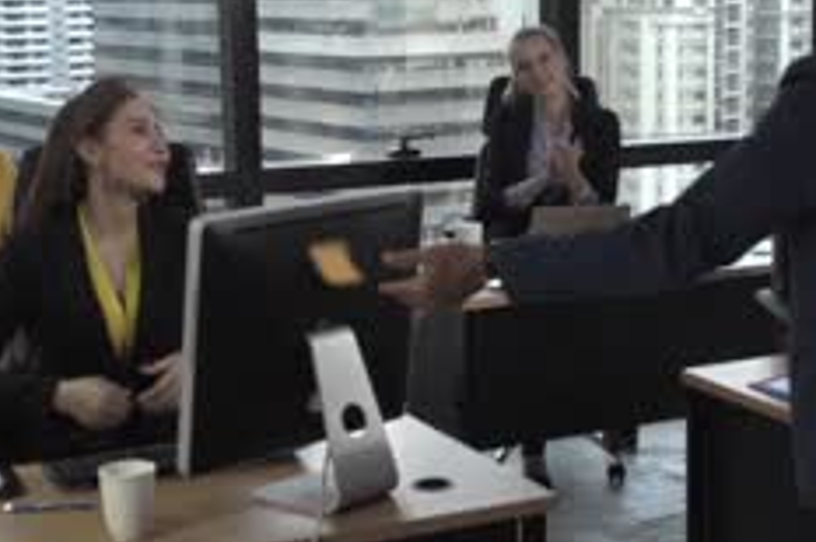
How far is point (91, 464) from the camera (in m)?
2.549
